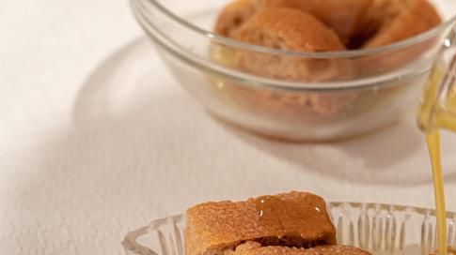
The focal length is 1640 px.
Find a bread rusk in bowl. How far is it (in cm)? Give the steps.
Position in the image: (252, 227)
Opposite edges: (186, 247), (325, 208)
Apparent span = √((325 - 186)² + (247 - 208)²) = 144 px
Physical span ≈ 5.7 cm
Depth = focal length × physical span / apparent span = 1640 × 5.7 / 144 = 64.9 cm
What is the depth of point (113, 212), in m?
0.710
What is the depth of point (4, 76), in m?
0.796
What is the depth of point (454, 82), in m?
0.569
